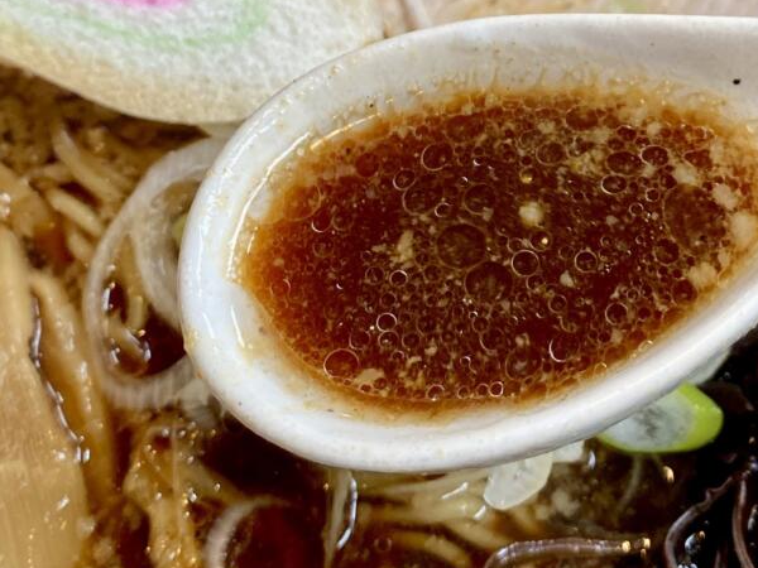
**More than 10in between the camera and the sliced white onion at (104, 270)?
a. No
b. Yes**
a. No

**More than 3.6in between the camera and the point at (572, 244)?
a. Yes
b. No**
a. Yes

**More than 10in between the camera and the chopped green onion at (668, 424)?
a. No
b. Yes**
a. No

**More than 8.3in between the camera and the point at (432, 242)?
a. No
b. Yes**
a. No

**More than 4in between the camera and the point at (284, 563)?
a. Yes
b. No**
a. Yes

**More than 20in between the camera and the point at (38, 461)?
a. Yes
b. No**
b. No

